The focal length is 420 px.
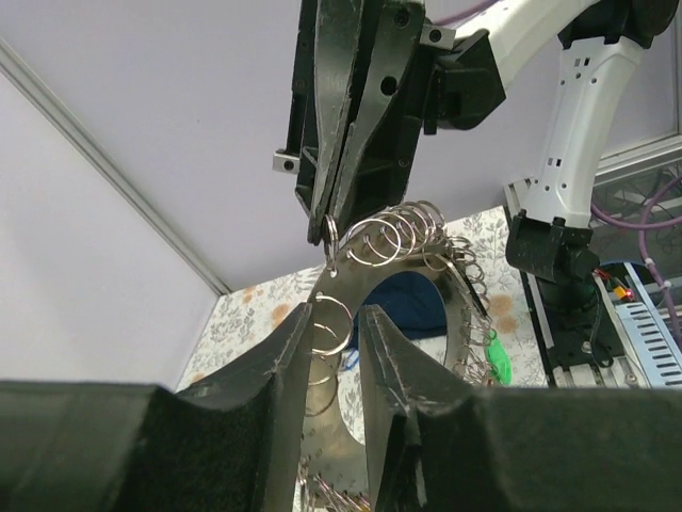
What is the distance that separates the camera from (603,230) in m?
0.624

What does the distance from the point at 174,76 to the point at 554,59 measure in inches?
25.53

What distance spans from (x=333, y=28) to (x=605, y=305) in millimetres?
504

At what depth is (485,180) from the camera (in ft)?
2.640

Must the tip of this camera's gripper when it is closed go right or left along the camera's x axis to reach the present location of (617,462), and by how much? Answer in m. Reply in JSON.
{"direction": "right", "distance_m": 0.024}

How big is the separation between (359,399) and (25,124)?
0.781m

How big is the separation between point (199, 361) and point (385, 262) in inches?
32.57

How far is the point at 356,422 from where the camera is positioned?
22.96 inches

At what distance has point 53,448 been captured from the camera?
0.031 m

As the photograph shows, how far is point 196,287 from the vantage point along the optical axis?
1.031 meters

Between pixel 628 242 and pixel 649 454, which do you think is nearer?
pixel 649 454

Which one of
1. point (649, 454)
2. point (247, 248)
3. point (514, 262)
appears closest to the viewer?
point (649, 454)

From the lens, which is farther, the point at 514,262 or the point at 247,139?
the point at 247,139

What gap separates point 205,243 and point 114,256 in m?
0.209

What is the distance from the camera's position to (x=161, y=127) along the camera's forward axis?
32.02 inches

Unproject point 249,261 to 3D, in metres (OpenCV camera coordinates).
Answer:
(-0.232, 0.001, 1.025)

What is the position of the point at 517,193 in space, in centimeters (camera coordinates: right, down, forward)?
(32.4, -12.7, 77.1)

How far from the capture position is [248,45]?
69.3cm

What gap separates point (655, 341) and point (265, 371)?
53.4cm

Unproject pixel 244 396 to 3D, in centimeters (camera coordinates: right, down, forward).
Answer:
(-1.6, 2.2, 6.6)

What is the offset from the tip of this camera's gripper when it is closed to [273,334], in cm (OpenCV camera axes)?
(-1.5, 0.1, -4.0)

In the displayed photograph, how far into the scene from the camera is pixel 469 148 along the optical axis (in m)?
0.766

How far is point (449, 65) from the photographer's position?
0.292 metres

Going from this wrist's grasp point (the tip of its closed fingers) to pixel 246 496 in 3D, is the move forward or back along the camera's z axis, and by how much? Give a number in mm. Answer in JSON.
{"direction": "back", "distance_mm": 86}

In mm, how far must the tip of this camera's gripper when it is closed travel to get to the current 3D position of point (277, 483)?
77

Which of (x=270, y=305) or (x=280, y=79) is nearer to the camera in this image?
(x=280, y=79)

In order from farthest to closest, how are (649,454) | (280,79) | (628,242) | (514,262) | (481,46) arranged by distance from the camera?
(280,79)
(628,242)
(514,262)
(481,46)
(649,454)
